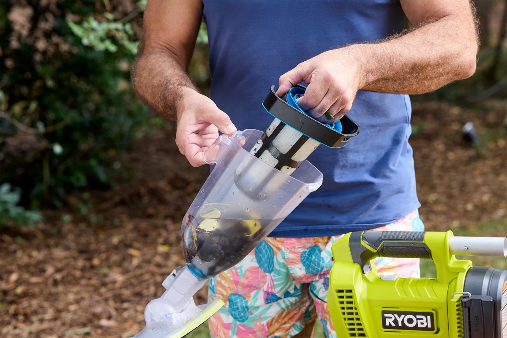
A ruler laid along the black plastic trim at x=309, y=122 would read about 0.13m.
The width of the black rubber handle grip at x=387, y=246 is 0.04m.
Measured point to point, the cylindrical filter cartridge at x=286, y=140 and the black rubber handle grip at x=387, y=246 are 0.21m apart.
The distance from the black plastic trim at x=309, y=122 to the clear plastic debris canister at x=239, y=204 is 0.17m.
